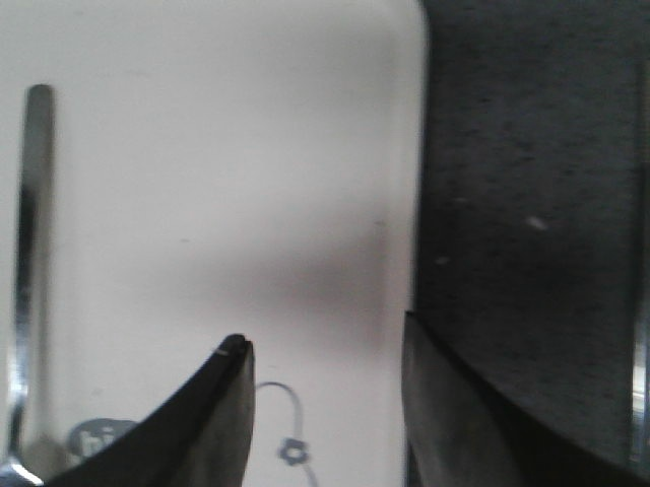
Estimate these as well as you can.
[INFO] lateral and vertical end effector move to the long shiny silver utensil handle near (37, 142): Left by 11.0 cm, up by 3.6 cm.
[INFO] the long shiny silver utensil handle near (37, 142) camera distance: 18.9 cm.
